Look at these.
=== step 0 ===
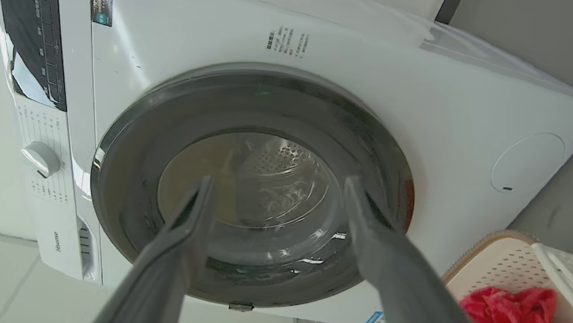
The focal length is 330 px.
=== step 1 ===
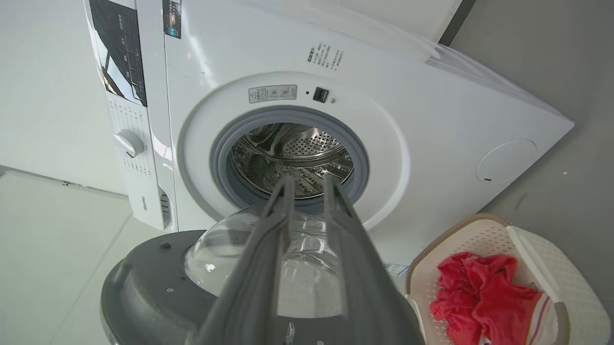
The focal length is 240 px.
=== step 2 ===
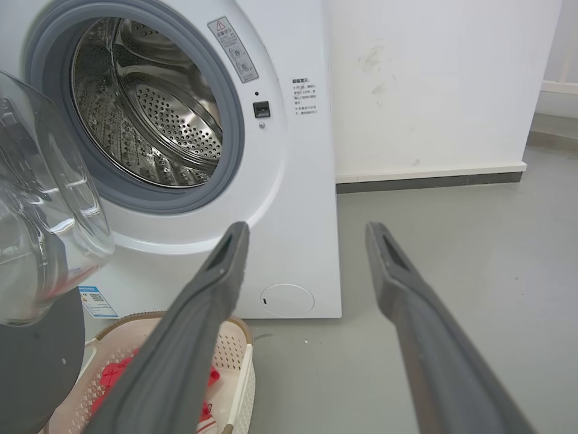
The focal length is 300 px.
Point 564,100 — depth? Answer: Roughly 49.9 inches.
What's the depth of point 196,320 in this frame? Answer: Roughly 3.0 inches.
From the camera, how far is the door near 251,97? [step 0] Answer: Roughly 15.4 inches.
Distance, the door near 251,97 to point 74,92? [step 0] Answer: Roughly 9.8 inches.
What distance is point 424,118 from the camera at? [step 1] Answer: Roughly 15.7 inches.
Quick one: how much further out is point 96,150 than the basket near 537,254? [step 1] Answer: Roughly 52.5 inches.
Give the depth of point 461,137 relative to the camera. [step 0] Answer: Roughly 18.9 inches.
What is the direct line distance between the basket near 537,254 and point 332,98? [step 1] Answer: Roughly 15.4 inches.
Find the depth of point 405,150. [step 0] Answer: Roughly 19.3 inches.
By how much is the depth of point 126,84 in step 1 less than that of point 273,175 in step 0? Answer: 7.0 inches.
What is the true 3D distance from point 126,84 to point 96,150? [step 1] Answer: Roughly 68.7 inches.
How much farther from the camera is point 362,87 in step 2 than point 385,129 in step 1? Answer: 19.9 inches.
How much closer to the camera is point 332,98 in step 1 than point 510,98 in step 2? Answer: 20.4 inches.
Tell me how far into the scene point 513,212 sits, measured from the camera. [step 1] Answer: Roughly 20.2 inches.
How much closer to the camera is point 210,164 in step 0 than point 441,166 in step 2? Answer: 20.3 inches.
